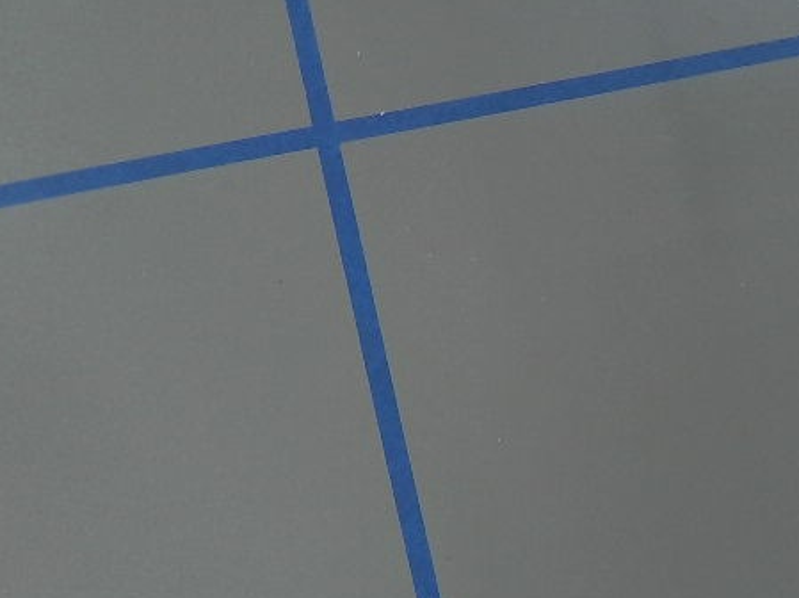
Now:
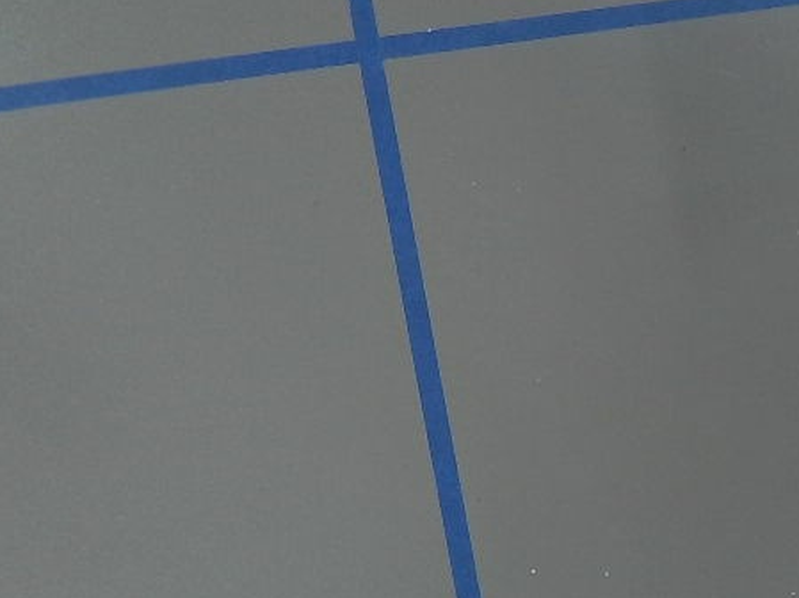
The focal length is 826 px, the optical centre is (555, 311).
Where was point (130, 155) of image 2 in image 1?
[103, 246]
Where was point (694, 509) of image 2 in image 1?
[657, 558]
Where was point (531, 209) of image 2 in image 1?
[486, 276]
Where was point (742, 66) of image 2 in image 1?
[683, 130]
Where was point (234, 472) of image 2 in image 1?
[210, 543]
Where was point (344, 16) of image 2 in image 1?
[301, 104]
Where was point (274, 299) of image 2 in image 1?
[244, 375]
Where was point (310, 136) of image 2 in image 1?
[273, 218]
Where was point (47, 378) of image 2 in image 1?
[30, 461]
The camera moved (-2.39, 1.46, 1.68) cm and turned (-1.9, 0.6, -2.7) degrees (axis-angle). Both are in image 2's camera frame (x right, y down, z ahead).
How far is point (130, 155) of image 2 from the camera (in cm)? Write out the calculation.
Match in image 1: (103, 246)
Lens distortion: small
Without the rotation = (103, 246) rotated by (1.9, -0.6, 2.7) degrees = (94, 196)
Shift in y = 196 - 155 = 41 px
Pixels from centre = 196 - 311 = -115 px
Depth = (focal length × move down - pixels from centre × move ahead) / shift = (826 × 1.46 - (-115) × 1.68) / 41 = (1205.96 - (-193.2)) / 41 = 1399.16 / 41 = 34.1 cm
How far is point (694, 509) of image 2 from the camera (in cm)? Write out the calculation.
Match in image 1: (657, 558)
Lens distortion: small
Without the rotation = (657, 558) rotated by (1.9, -0.6, 2.7) degrees = (636, 532)
Shift in x = 636 - 694 = -58 px
Pixels from centre = 636 - 555 = 81 px
Depth = (focal length × move right - pixels from centre × move ahead) / shift = (826 × (-2.39) - 81 × 1.68) / (-58) = (-1974.14 - 136.08) / (-58) = -2110.22 / (-58) = 36.4 cm
